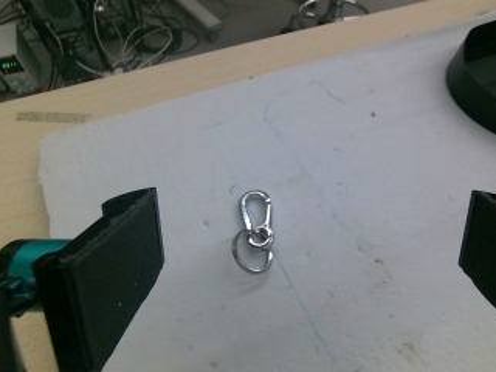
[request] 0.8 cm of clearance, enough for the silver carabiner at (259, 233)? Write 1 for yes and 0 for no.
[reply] 0
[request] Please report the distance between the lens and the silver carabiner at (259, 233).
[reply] about 23.7 cm
